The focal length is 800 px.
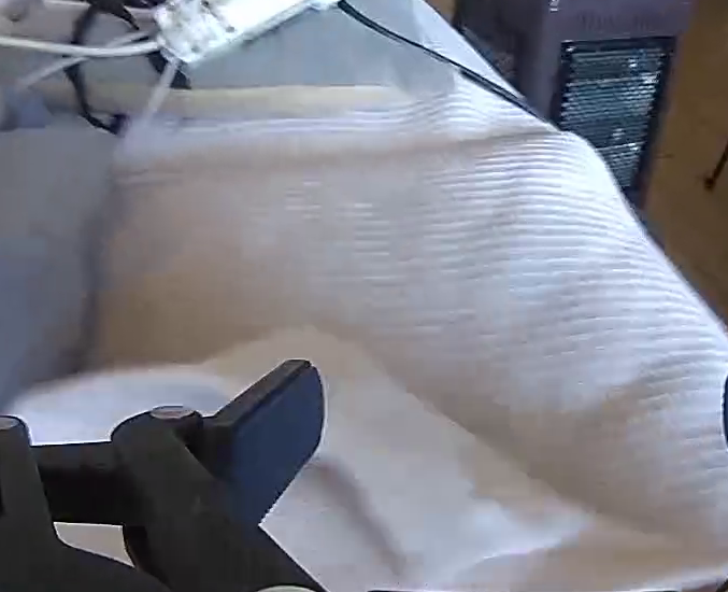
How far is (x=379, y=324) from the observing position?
1.391 ft

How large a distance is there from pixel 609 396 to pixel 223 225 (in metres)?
0.248

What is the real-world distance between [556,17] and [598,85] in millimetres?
125

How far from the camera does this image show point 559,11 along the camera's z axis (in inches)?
34.38

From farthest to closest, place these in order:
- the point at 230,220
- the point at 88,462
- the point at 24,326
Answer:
the point at 230,220 > the point at 24,326 > the point at 88,462

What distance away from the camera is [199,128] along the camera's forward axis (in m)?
0.579

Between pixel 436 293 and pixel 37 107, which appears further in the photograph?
pixel 37 107

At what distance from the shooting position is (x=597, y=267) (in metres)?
0.465

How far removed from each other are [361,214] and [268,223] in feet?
0.189

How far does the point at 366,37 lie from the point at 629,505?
41.9 cm

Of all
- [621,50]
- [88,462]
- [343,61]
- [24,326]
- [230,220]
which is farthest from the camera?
[621,50]

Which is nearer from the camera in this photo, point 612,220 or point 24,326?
point 24,326

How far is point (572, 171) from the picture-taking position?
548 mm

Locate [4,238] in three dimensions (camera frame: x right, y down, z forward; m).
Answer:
(-0.161, -0.020, 0.334)

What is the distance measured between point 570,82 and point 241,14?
1.685 ft

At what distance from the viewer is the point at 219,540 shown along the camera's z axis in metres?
0.077

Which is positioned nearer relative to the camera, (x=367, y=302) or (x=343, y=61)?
(x=367, y=302)

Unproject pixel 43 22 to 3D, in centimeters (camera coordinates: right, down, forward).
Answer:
(-25.9, -20.1, 57.3)

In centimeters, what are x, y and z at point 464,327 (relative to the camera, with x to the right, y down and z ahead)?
(5.1, 1.7, 41.8)

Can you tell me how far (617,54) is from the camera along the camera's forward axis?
93.7cm

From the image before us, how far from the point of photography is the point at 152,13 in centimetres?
57.6

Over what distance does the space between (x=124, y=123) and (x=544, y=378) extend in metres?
0.348

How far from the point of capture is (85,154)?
0.490 meters
